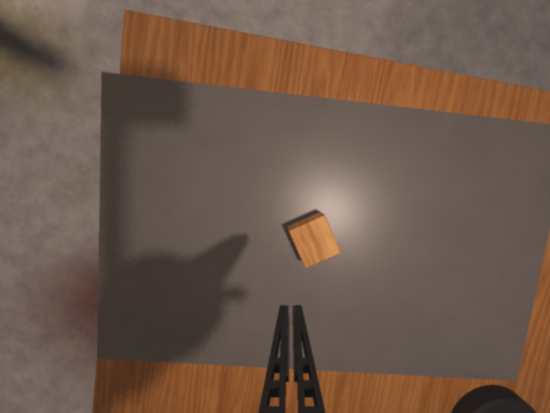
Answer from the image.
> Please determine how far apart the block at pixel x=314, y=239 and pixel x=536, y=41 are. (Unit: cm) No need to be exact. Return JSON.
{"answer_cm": 143}
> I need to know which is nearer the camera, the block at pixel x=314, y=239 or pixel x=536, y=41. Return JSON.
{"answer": "block at pixel x=314, y=239"}
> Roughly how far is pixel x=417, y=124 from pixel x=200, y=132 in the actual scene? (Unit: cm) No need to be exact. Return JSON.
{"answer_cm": 21}
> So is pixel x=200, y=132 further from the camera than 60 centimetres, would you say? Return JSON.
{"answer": false}
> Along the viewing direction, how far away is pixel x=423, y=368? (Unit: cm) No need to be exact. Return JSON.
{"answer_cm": 26}
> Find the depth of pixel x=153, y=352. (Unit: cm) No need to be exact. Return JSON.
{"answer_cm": 26}
